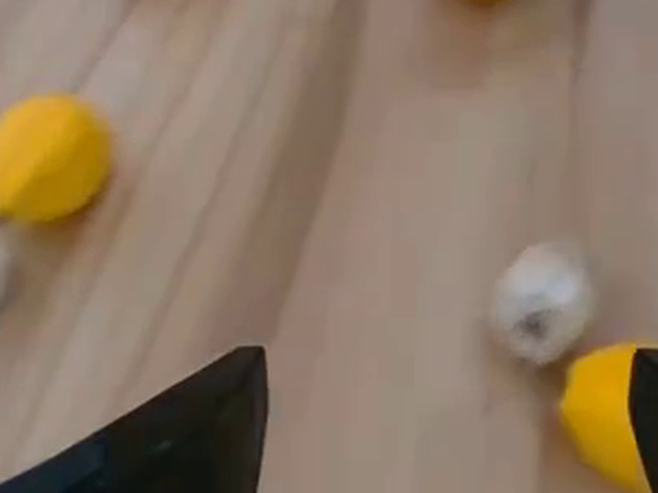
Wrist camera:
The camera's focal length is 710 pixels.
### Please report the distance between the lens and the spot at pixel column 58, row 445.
28.2 cm

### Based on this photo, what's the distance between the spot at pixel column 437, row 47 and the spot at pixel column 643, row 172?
13.2 cm

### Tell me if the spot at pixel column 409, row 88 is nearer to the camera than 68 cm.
yes

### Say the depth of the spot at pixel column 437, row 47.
39.2 cm

